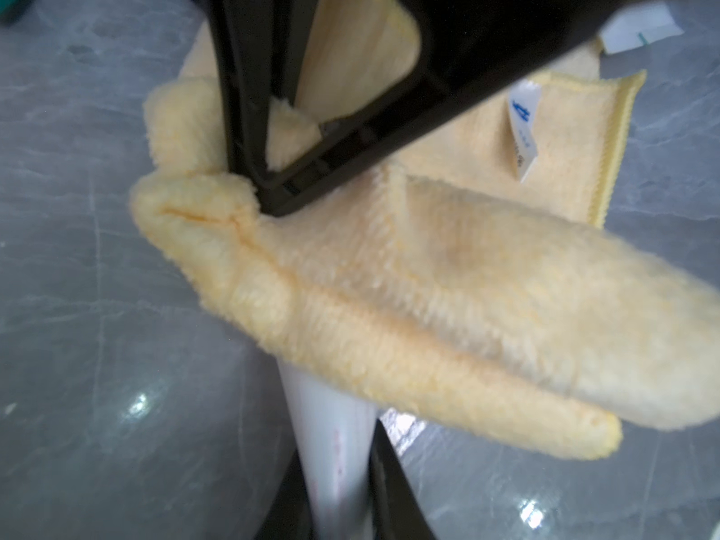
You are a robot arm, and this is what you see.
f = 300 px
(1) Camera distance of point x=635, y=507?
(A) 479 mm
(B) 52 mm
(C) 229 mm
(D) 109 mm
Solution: (D) 109 mm
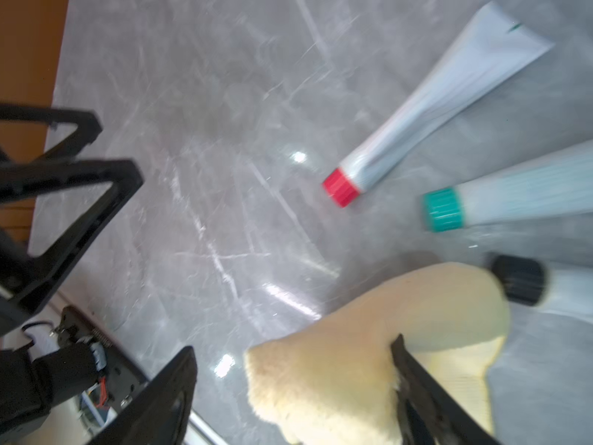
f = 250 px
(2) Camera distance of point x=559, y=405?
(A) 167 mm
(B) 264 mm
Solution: (A) 167 mm
